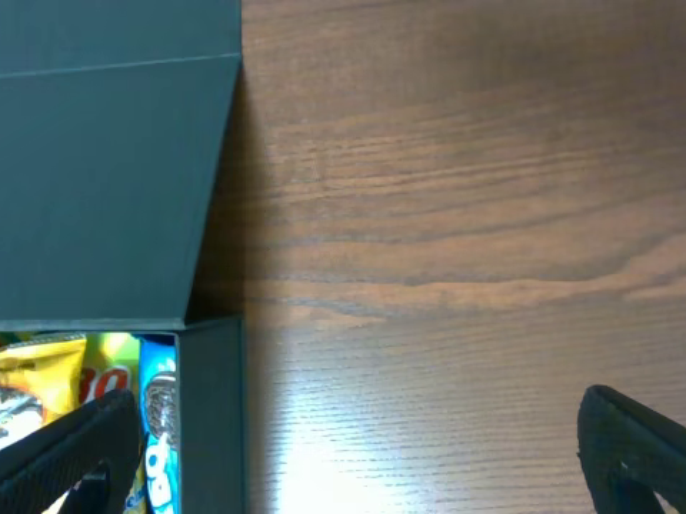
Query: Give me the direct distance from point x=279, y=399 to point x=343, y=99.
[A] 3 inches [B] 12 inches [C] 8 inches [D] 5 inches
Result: [C] 8 inches
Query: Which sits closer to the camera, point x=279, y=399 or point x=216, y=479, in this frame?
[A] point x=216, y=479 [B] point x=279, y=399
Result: [A] point x=216, y=479
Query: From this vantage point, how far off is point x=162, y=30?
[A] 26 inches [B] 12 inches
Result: [B] 12 inches
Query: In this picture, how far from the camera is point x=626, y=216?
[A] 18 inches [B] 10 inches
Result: [B] 10 inches
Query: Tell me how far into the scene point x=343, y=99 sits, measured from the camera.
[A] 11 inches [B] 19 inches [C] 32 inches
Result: [A] 11 inches
